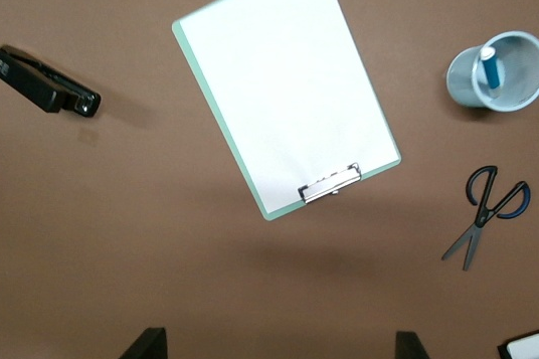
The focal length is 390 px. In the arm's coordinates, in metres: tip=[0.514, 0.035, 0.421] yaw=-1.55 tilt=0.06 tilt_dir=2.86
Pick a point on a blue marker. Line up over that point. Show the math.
Blue marker: pixel (490, 66)
Going straight down, the gripper lands at: (305, 190)
Gap right in the picture ≈ 0.228 m
Gap up in the picture ≈ 0.163 m
Picture right, in the arm's axes = (cos(yaw), sin(yaw)) = (cos(-1.55), sin(-1.55)) = (0.021, -1.000)
Picture up, in the arm's axes = (-sin(yaw), cos(yaw)) = (1.000, 0.021)
Move = gap right × picture right + gap up × picture up = 0.228 × (0.021, -1.000) + 0.163 × (1.000, 0.021) = (0.168, -0.225) m
Target = tip + move = (0.514, 0.035) + (0.168, -0.225) = (0.682, -0.190) m
Distance to move = √(0.168² + (-0.225)²) = 0.281 m
Lined up before moving (within 0.02 m)? 0.281 ≥ 0.02, so no
